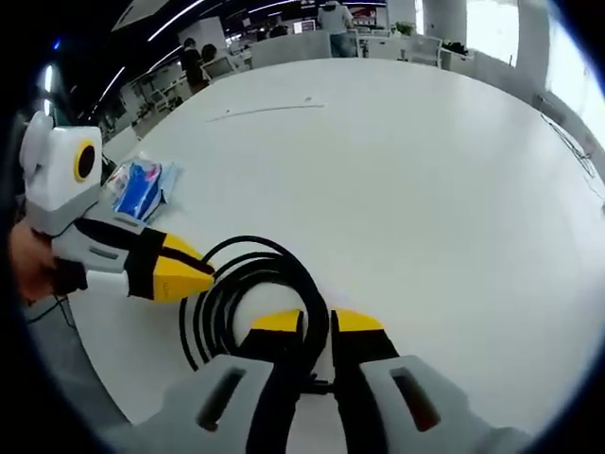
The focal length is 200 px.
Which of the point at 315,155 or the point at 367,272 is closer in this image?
the point at 367,272

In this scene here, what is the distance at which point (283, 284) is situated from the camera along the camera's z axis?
145 millimetres

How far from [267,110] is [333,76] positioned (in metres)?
0.252

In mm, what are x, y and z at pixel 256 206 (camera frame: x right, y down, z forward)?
(-56, -14, 196)

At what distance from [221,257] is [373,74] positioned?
586mm

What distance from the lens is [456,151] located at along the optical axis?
20.6 centimetres

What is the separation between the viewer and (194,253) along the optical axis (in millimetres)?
132

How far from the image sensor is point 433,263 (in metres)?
0.135

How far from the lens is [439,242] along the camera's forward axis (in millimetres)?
143

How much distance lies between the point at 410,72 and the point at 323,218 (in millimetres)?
637

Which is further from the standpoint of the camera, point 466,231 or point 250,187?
point 250,187

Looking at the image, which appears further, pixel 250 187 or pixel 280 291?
pixel 250 187

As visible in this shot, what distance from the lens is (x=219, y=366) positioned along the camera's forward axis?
0.048 m

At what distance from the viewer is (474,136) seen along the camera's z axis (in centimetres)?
22.4

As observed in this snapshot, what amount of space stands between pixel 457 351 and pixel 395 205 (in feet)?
0.452

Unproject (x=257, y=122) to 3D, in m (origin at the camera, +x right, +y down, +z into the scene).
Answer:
(-0.098, -0.176, 0.316)

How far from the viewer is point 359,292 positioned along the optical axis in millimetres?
134
